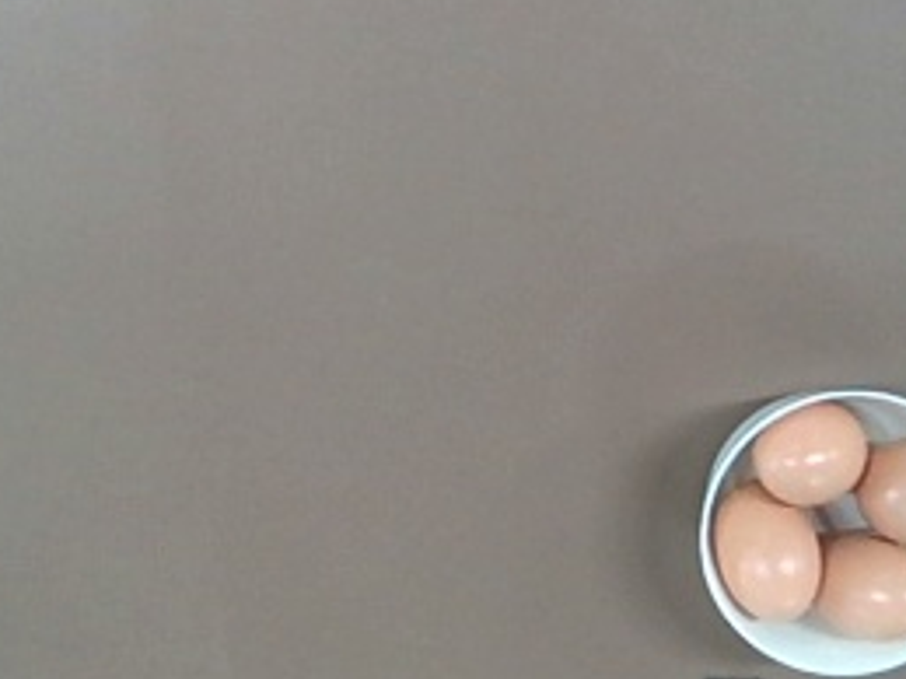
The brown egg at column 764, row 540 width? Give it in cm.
4.1 cm
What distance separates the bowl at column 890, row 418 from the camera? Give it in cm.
55.3 cm
